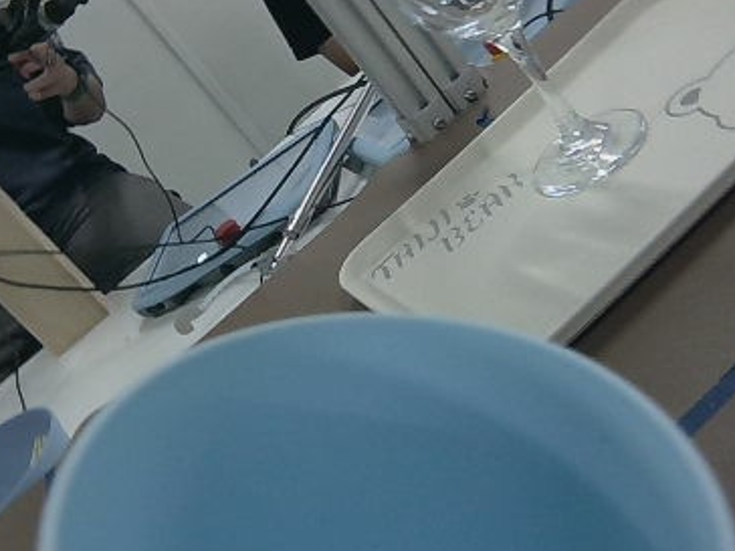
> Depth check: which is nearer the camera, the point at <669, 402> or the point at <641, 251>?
the point at <669, 402>
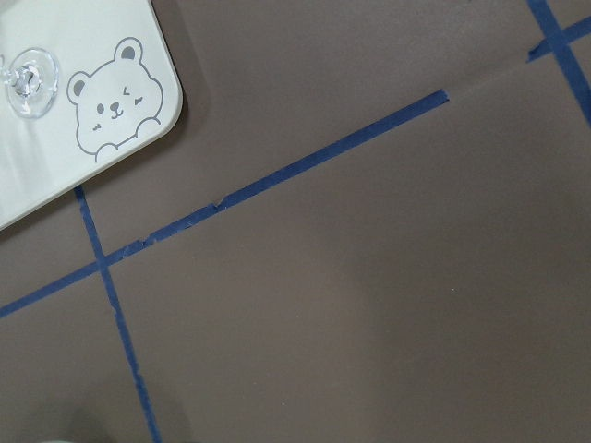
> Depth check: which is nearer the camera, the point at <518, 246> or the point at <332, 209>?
the point at <518, 246>
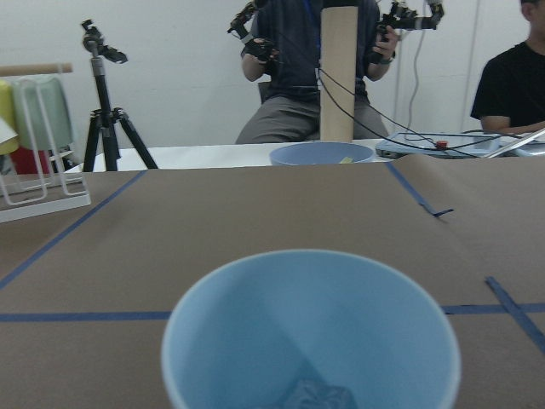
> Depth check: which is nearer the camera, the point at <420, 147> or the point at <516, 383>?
the point at <516, 383>
